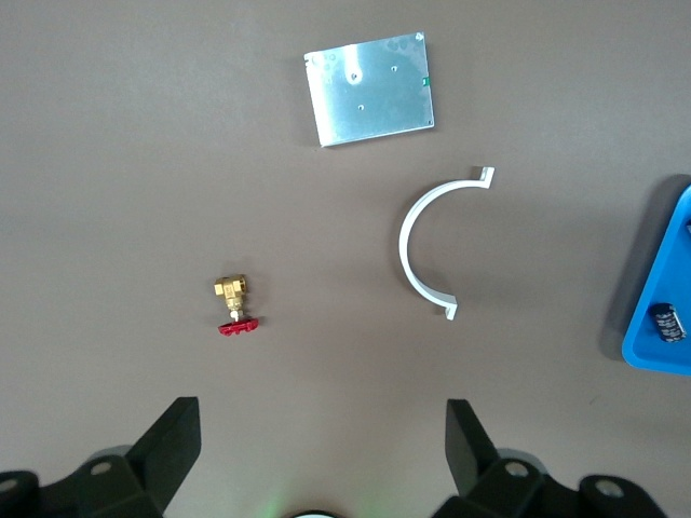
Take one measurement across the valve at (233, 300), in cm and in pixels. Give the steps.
Real size: about 7.1 cm
Edge pixels: (230, 277), (239, 331)
Size in the image = sqrt((239 - 230)^2 + (331 - 277)^2) = 55 px
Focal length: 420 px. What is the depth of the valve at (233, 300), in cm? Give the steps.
Distance = focal length * real size / size in the image = 420 * 7.1 / 55 = 54.2 cm
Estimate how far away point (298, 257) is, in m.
0.55
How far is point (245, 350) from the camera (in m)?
0.59
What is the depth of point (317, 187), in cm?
52.5
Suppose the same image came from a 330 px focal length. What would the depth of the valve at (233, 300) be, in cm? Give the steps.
Distance = focal length * real size / size in the image = 330 * 7.1 / 55 = 42.6 cm
